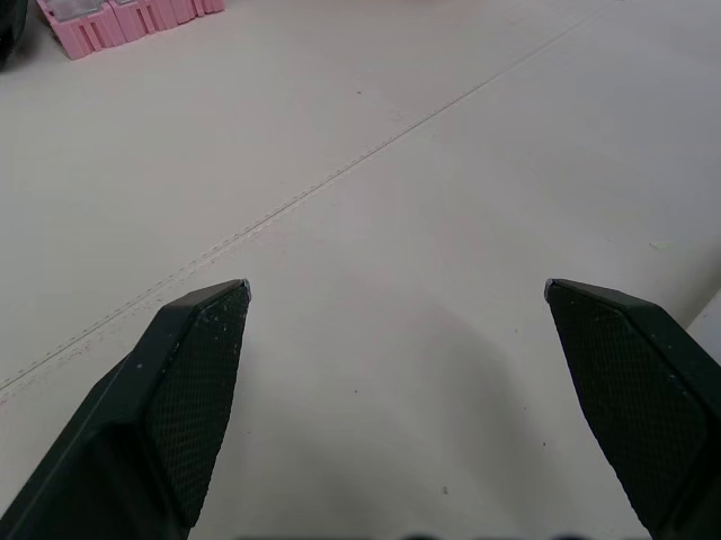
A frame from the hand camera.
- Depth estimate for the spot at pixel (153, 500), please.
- The camera is 2.5in from the spot at pixel (153, 500).
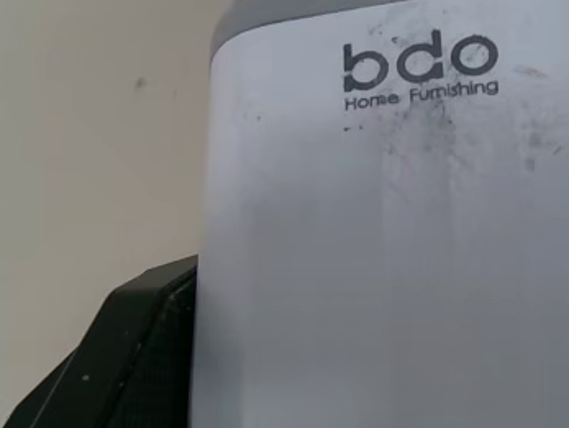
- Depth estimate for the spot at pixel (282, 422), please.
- The camera is 2.7in from the spot at pixel (282, 422).
